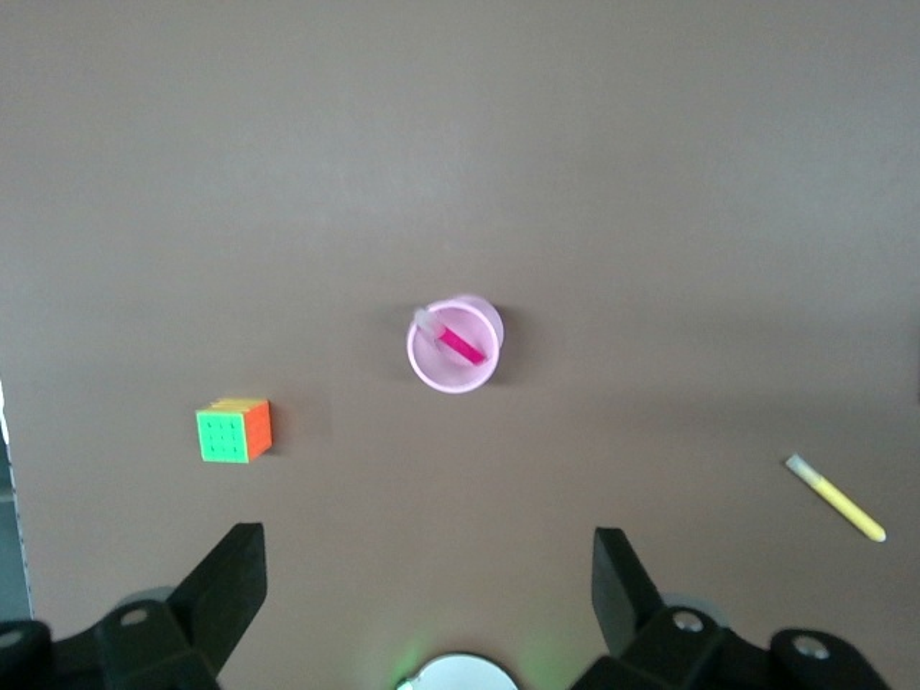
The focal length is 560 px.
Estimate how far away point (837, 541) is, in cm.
61.4
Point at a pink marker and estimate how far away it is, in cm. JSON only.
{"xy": [426, 322], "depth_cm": 57.1}
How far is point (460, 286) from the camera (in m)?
0.625
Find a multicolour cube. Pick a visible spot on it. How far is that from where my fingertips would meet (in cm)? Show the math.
Where the fingertips would meet: pixel (428, 561), depth ≈ 16.4 cm
Multicolour cube: pixel (235, 424), depth ≈ 63.7 cm
Forward = object depth - fingertip depth = 63.7 - 16.4 = 47.3 cm
Right of the fingertips ≈ -25.2 cm
Down from the fingertips ≈ 2.2 cm
Distance = √(forward² + right² + down²) = √(47.3² + (-25.2)² + 2.2²) = 53.6 cm
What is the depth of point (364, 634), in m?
0.735
